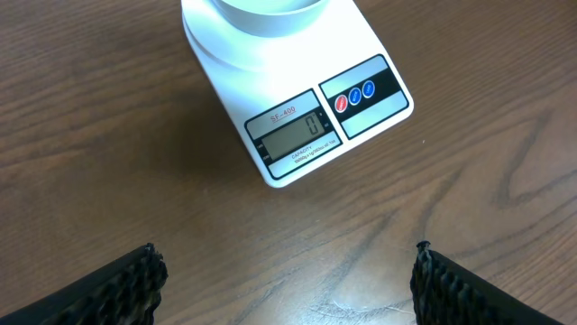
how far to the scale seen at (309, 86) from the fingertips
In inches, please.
7.4 in

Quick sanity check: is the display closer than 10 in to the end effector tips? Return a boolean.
True

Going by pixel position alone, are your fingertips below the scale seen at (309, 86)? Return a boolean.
True

